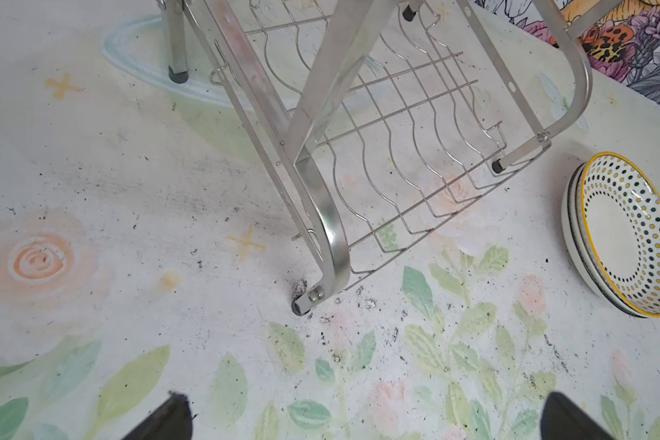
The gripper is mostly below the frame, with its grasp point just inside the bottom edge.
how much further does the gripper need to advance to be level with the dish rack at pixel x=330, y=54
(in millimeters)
68 mm in the pointing direction.
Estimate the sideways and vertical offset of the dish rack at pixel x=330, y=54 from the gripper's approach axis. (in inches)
It's 0.5 in left and 3.1 in up.
